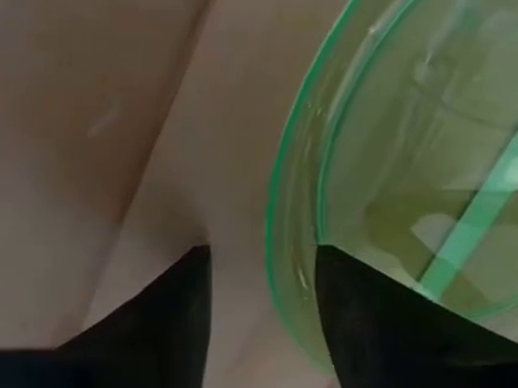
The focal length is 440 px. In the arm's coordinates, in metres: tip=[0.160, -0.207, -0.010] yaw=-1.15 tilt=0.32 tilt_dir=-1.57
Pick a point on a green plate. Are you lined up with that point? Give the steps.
Green plate: pixel (442, 146)
Spot straight below the gripper: (269, 267)
Offset right in the picture ~ 0.042 m
Offset up in the picture ~ 0.028 m
Picture right, in the arm's axes = (cos(yaw), sin(yaw)) = (cos(-1.15), sin(-1.15)) = (0.408, -0.913)
Picture up, in the arm's axes = (-sin(yaw), cos(yaw)) = (0.913, 0.408)
Move = offset right * picture right + offset up * picture up = 0.042 * (0.408, -0.913) + 0.028 * (0.913, 0.408) = (0.043, -0.027) m
Target = tip + move = (0.160, -0.207) + (0.043, -0.027) = (0.203, -0.234) m
Distance to move = sqrt(0.043**2 + (-0.027)**2) = 0.051 m
Lined up (within 0.02 m)? 0.051 >= 0.02, so no
